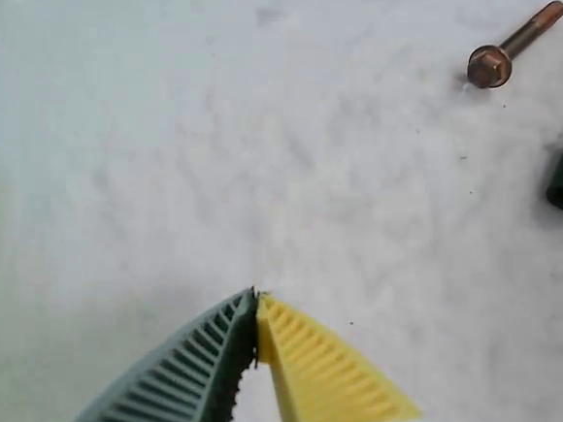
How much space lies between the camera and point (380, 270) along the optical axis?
0.169 meters

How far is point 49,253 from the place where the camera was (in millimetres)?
172

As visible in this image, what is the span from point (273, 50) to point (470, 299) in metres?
0.142

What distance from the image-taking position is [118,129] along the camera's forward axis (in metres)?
0.194

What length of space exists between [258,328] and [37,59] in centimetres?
17.7

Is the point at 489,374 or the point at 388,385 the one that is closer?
the point at 388,385

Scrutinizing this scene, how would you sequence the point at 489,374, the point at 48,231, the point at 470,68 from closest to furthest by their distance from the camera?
the point at 489,374 < the point at 48,231 < the point at 470,68

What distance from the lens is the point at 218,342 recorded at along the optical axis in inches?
4.11

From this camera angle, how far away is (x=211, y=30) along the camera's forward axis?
0.711 feet

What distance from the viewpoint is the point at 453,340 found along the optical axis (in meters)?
0.159

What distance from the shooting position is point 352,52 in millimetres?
212

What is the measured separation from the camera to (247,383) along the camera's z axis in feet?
0.503

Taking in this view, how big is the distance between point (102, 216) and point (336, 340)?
117 millimetres

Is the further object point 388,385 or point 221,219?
point 221,219

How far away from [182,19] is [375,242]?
0.478ft

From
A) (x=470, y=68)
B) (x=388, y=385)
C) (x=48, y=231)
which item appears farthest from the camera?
(x=470, y=68)

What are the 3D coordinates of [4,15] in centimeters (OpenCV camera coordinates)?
(-14.0, -9.9, 22.1)

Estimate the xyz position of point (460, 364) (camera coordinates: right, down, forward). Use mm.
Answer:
(64, 54, 156)

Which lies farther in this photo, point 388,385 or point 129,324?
point 129,324

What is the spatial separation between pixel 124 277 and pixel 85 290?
0.048 feet

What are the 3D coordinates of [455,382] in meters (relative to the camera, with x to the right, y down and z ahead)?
(0.061, 0.060, 0.153)

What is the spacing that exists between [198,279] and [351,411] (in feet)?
0.318

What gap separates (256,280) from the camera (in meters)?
0.167
